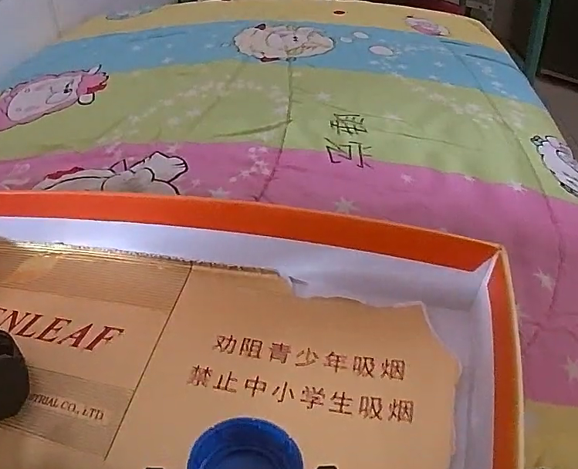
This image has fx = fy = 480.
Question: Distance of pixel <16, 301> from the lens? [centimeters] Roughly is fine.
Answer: That's 17 centimeters.

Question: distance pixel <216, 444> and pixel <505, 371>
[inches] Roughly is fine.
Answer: I get 3 inches.

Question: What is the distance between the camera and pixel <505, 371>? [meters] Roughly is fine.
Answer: It's 0.12 meters away.

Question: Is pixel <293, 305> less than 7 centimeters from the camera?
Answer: No

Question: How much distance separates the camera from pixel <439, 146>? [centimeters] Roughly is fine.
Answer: Depth: 26 centimeters.

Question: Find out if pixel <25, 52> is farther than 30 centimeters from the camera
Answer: Yes

